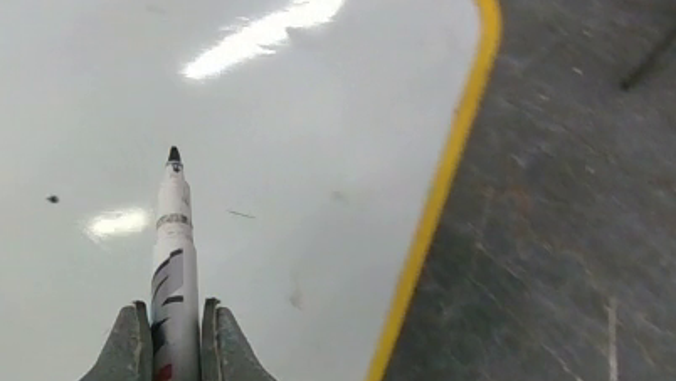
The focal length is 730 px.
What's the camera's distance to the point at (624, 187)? It's about 0.455m away.
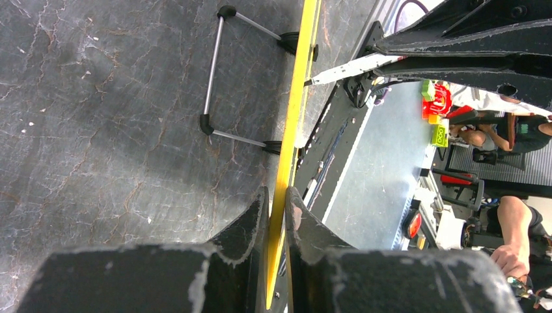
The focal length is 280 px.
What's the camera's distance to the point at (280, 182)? It's about 0.137m away.
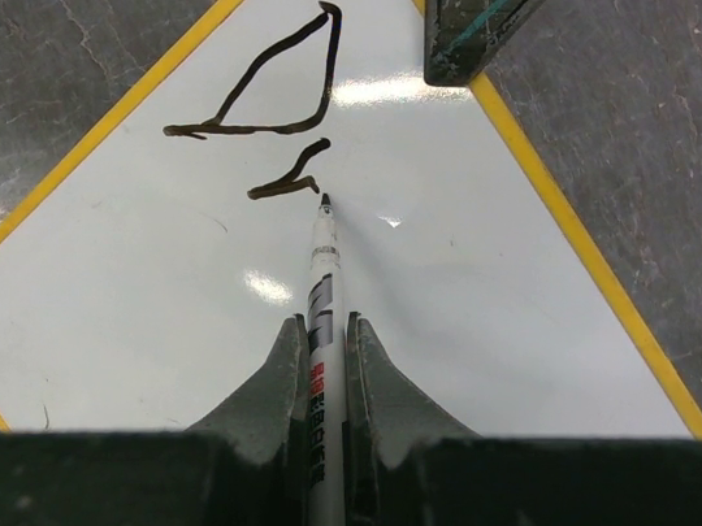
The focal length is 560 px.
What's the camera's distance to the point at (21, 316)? It's about 0.250m away.
